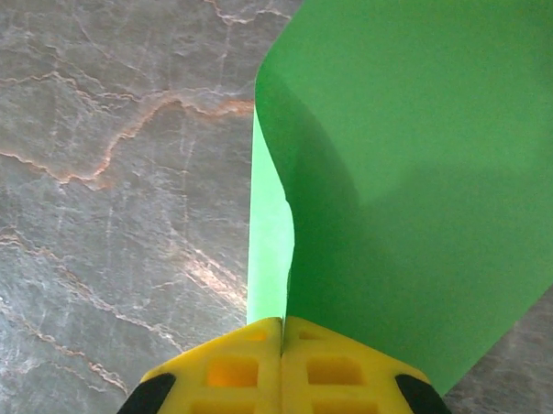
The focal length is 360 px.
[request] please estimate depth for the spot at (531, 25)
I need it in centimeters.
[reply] The distance between the lens and the spot at (531, 25) is 8.8 centimeters.
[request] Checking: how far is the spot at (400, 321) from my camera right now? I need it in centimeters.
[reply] The distance between the lens and the spot at (400, 321) is 10.0 centimeters.
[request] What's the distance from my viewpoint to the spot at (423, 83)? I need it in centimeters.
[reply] Seen from the camera, the spot at (423, 83) lies at a depth of 9.5 centimeters.
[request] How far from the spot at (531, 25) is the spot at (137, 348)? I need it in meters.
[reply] The real-world distance between the spot at (137, 348) and the spot at (531, 25) is approximately 0.156 meters.
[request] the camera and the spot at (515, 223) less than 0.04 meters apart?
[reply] No
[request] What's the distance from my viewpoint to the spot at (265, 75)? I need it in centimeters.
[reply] The spot at (265, 75) lies at roughly 10.7 centimeters from the camera.
